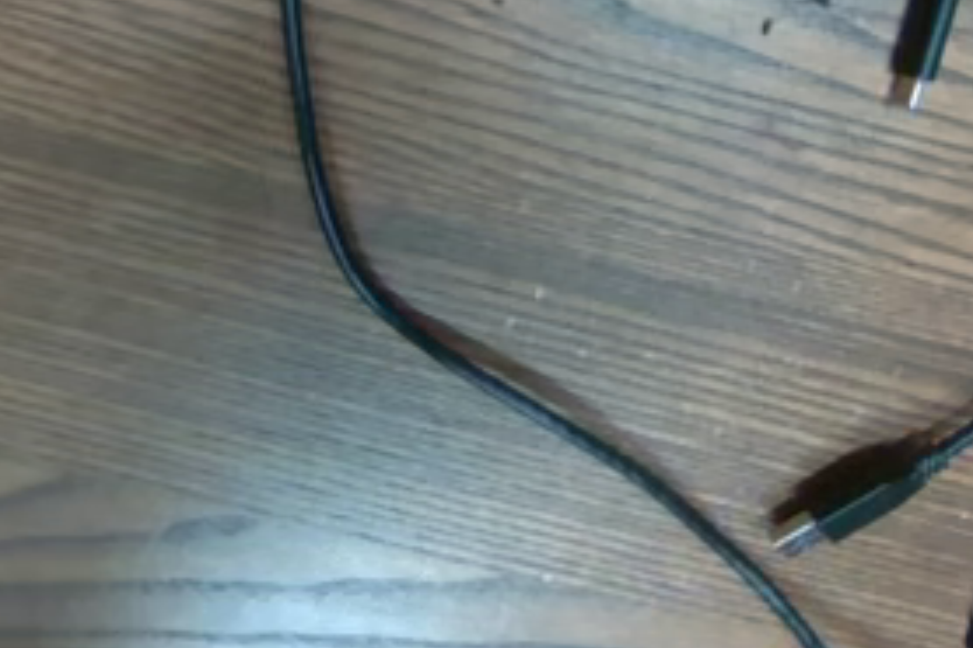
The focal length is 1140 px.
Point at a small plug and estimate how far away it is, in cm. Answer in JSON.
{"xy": [859, 492], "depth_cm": 29.6}
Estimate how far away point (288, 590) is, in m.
0.313
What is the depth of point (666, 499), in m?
0.302
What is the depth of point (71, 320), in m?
0.296
